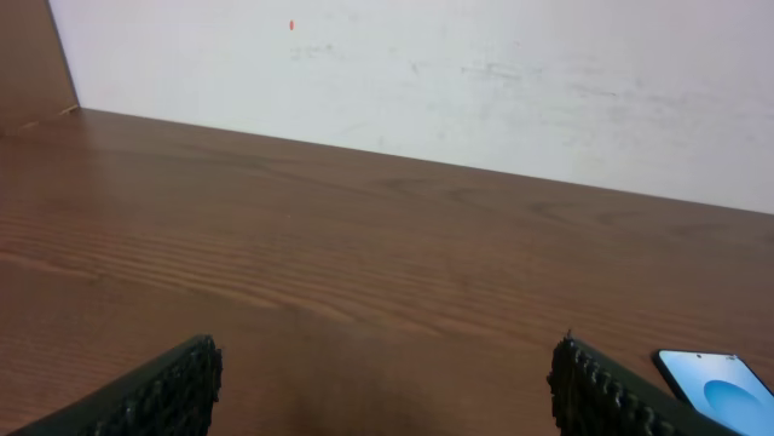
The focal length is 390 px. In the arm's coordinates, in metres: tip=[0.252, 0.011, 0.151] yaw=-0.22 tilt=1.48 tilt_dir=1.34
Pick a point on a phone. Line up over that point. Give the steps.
Phone: at (714, 380)
Where the gripper would land: below the picture
Offset right in the picture ≈ 0.274 m
Offset up in the picture ≈ 0.130 m
Picture right, in the arm's axes = (cos(yaw), sin(yaw)) = (cos(-0.22), sin(-0.22)) = (0.976, -0.218)
Picture up, in the arm's axes = (-sin(yaw), cos(yaw)) = (0.218, 0.976)
Move = offset right × picture right + offset up × picture up = 0.274 × (0.976, -0.218) + 0.130 × (0.218, 0.976) = (0.296, 0.067) m
Target = tip + move = (0.252, 0.011) + (0.296, 0.067) = (0.548, 0.078) m
Length of the move = √(0.296² + 0.067²) = 0.303 m
Already lined up (within 0.02 m)? 0.303 ≥ 0.02, so no
